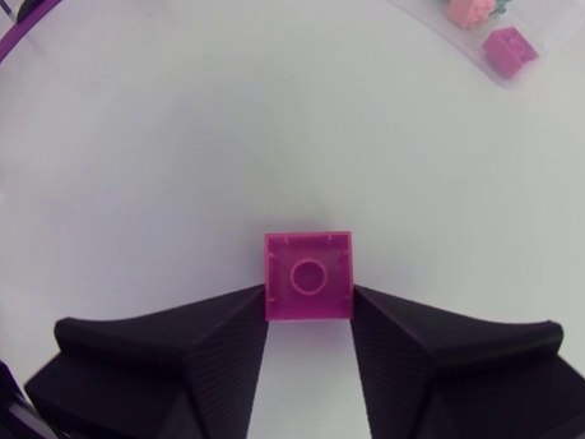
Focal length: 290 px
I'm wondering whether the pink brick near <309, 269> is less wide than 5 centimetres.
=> yes
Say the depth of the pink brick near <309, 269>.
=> The z-distance from the camera to the pink brick near <309, 269> is 10.0 centimetres.
